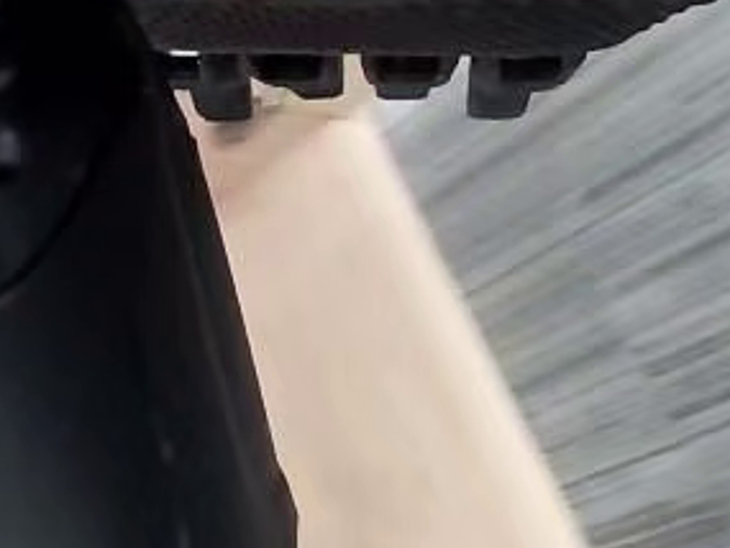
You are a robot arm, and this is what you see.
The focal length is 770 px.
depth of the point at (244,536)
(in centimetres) 7.3 cm.
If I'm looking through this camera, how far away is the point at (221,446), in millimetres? 71 mm.
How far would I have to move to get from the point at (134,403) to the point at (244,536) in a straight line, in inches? 0.8 in.
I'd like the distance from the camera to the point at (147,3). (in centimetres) 6.8 cm.
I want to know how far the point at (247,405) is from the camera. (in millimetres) 80 mm.
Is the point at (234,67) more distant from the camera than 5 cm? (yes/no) Yes.
